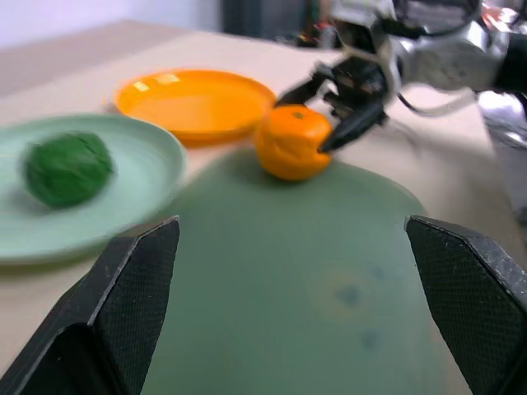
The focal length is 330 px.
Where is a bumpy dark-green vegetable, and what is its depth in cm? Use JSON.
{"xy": [68, 168], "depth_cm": 23.3}
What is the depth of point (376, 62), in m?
0.309
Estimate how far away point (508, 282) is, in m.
0.062
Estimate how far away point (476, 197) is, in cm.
30.4
